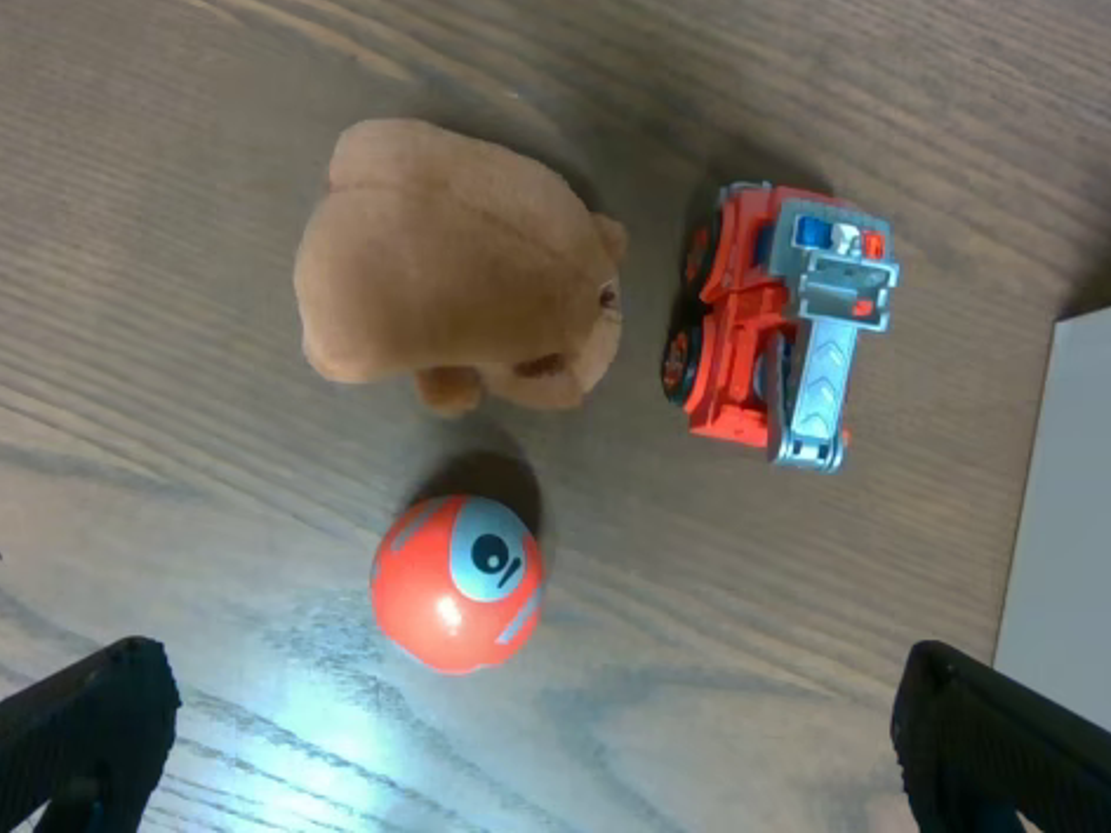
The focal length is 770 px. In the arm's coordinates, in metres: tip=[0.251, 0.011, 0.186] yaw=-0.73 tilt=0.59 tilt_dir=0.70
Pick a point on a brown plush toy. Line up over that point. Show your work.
Brown plush toy: pixel (457, 252)
Where the gripper would land: (476, 577)
Error right in the picture ≈ -0.008 m
Error up in the picture ≈ 0.092 m
Picture right, in the arm's axes = (cos(yaw), sin(yaw)) = (cos(-0.73), sin(-0.73)) = (0.745, -0.667)
Picture up, in the arm's axes = (-sin(yaw), cos(yaw)) = (0.667, 0.745)
Move = error right · picture right + error up · picture up = -0.008 · (0.745, -0.667) + 0.092 · (0.667, 0.745) = (0.055, 0.074) m
Target = tip + move = (0.251, 0.011) + (0.055, 0.074) = (0.306, 0.085) m
Length of the move = √(0.055² + 0.074²) = 0.092 m
Lined up before moving (within 0.02 m)? 0.092 ≥ 0.02, so no
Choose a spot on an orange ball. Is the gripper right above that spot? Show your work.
Orange ball: pixel (457, 570)
Where the gripper would land: (476, 577)
Error right in the picture ≈ -0.006 m
Error up in the picture ≈ 0.002 m
Picture right, in the arm's axes = (cos(yaw), sin(yaw)) = (cos(-0.73), sin(-0.73)) = (0.745, -0.667)
Picture up, in the arm's axes = (-sin(yaw), cos(yaw)) = (0.667, 0.745)
Move = error right · picture right + error up · picture up = -0.006 · (0.745, -0.667) + 0.002 · (0.667, 0.745) = (-0.003, 0.005) m
Target = tip + move = (0.251, 0.011) + (-0.003, 0.005) = (0.248, 0.016) m
Length of the move = √((-0.003)² + 0.005²) = 0.006 m
Lined up (within 0.02 m)? 0.006 < 0.02, so yes
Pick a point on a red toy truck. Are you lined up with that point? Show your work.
Red toy truck: pixel (792, 269)
Where the gripper would land: (476, 577)
Error right in the picture ≈ 0.095 m
Error up in the picture ≈ 0.095 m
Picture right, in the arm's axes = (cos(yaw), sin(yaw)) = (cos(-0.73), sin(-0.73)) = (0.745, -0.667)
Picture up, in the arm's axes = (-sin(yaw), cos(yaw)) = (0.667, 0.745)
Move = error right · picture right + error up · picture up = 0.095 · (0.745, -0.667) + 0.095 · (0.667, 0.745) = (0.134, 0.007) m
Target = tip + move = (0.251, 0.011) + (0.134, 0.007) = (0.385, 0.018) m
Length of the move = √(0.134² + 0.007²) = 0.134 m
Lined up (within 0.02 m)? 0.134 ≥ 0.02, so no
